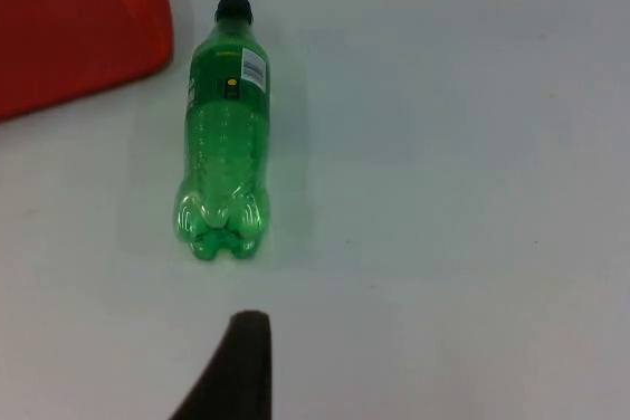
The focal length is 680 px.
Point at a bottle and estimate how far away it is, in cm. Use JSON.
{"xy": [221, 199], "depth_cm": 42.6}
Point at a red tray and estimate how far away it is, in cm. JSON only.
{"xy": [38, 15], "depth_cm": 62.0}
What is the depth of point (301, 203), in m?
0.486
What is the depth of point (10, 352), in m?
0.419
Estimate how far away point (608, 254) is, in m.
0.457
